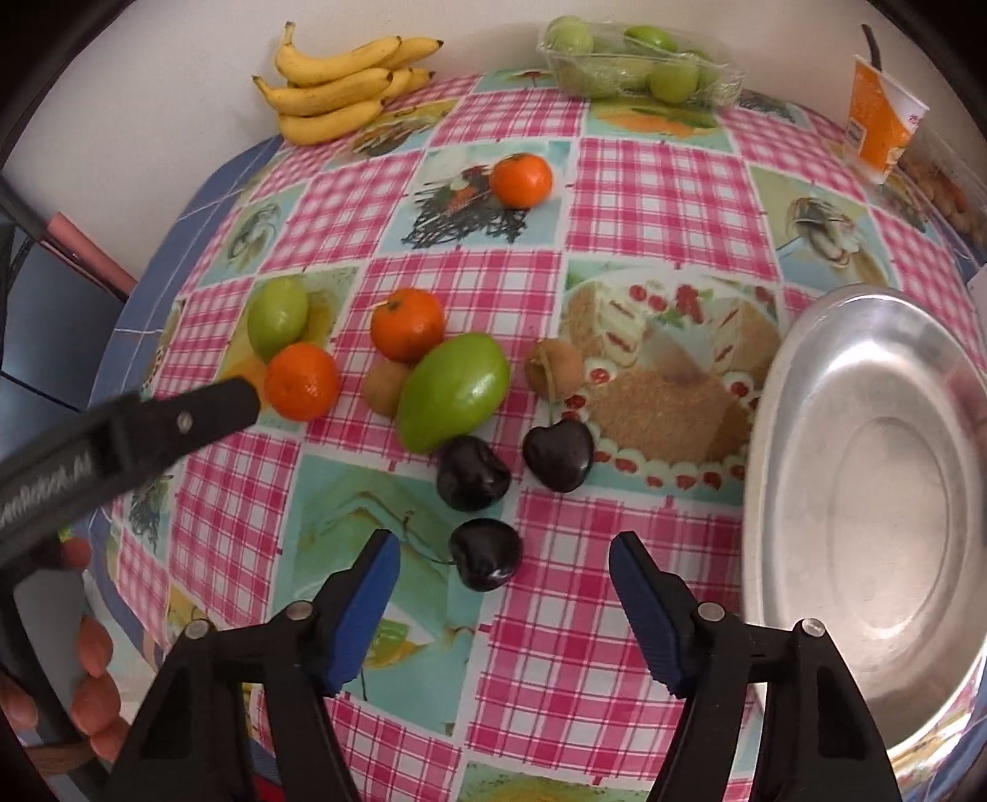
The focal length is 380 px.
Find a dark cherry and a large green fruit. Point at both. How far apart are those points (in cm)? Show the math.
Dark cherry: at (485, 554), depth ≈ 13.0 cm
Large green fruit: at (453, 389), depth ≈ 13.9 cm
Difference in the image plane ≈ 6.0 cm
Depth difference = 13.9 − 13.0 = 0.9 cm
Distance = √(difference in the image plane² + depth difference²) = √(6.0² + 0.9²) = 6.1 cm
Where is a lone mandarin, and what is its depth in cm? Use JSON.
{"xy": [522, 179], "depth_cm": 17.5}
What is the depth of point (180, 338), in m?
0.259
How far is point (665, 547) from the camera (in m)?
0.135
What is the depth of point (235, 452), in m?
0.197
